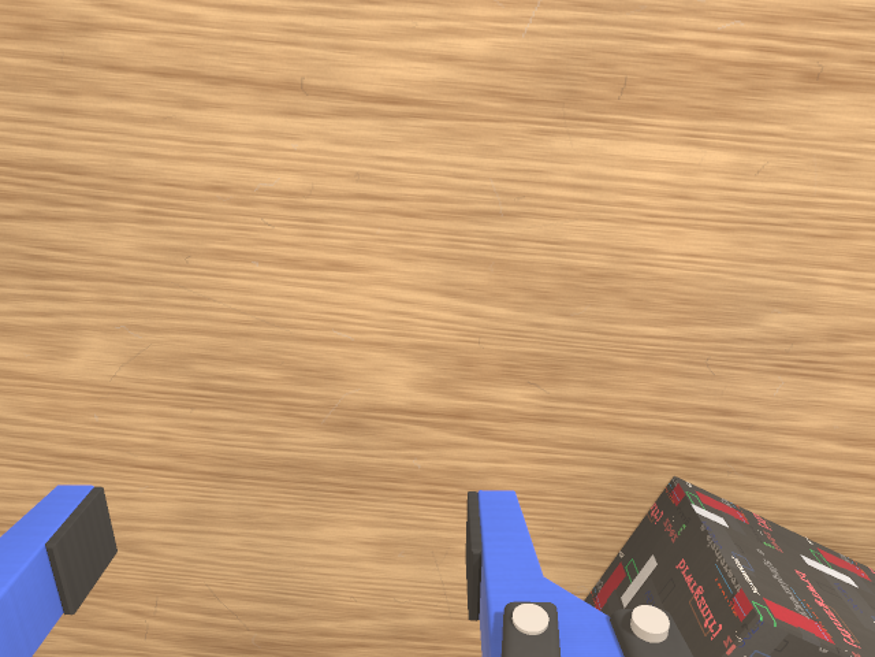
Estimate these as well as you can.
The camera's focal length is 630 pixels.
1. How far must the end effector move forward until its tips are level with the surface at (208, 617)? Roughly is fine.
I'd say 4 inches.
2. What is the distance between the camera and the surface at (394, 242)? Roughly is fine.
The camera is 8 inches from the surface at (394, 242).
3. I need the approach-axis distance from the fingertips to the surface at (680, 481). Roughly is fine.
4 inches forward.
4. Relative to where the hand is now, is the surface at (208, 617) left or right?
Left, that's it.
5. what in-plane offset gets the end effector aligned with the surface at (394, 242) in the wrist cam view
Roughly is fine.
It needs 0 inches right and 1 inch up.
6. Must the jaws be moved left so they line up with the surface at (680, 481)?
no
